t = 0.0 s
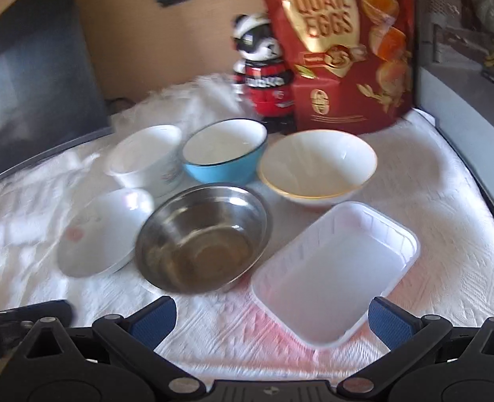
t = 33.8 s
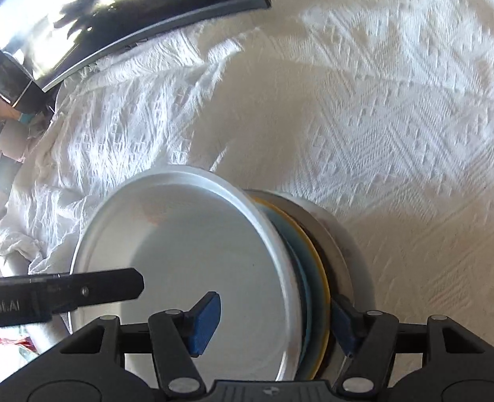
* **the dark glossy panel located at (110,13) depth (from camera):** 345mm
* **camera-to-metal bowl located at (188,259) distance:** 164mm
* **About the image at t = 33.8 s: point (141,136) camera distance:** 352mm
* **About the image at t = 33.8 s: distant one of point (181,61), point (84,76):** Point (84,76)
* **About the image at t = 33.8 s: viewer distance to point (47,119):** 742mm
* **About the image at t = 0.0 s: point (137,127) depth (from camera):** 621mm
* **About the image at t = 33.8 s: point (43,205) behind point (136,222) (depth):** 341mm
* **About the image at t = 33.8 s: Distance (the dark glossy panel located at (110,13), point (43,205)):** 382mm
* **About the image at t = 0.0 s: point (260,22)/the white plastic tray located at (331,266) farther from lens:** Point (260,22)
